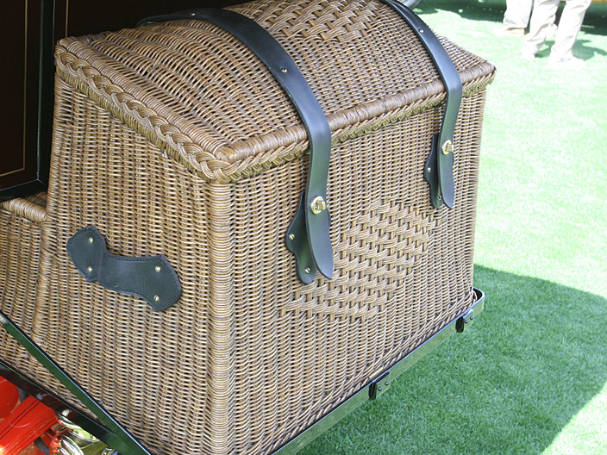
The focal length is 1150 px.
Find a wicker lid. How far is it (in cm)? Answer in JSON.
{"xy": [240, 89], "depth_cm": 213.7}
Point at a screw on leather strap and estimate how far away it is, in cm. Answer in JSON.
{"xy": [314, 124], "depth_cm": 213.9}
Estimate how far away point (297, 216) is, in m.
2.174
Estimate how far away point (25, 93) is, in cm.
227.1
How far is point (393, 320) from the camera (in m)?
2.554
